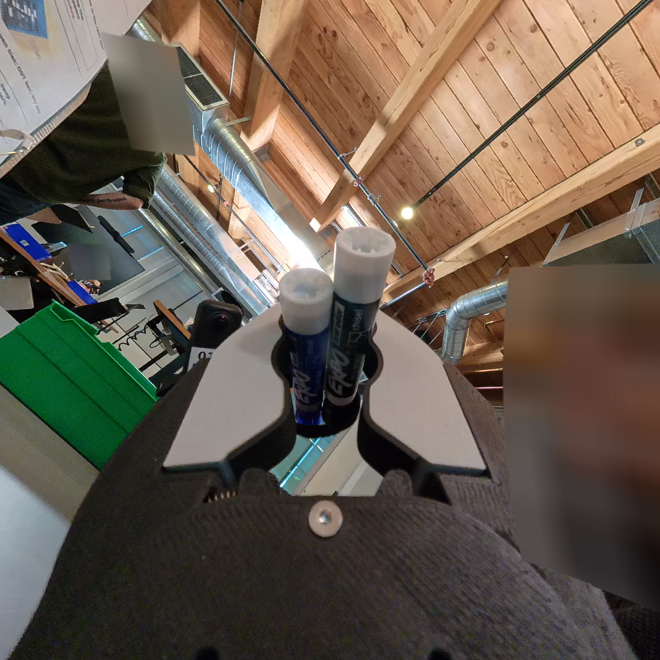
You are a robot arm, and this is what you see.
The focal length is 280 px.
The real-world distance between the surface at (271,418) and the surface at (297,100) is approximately 9.4 ft.
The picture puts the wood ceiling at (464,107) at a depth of 6.7 ft.
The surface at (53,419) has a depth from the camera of 1.2 ft.
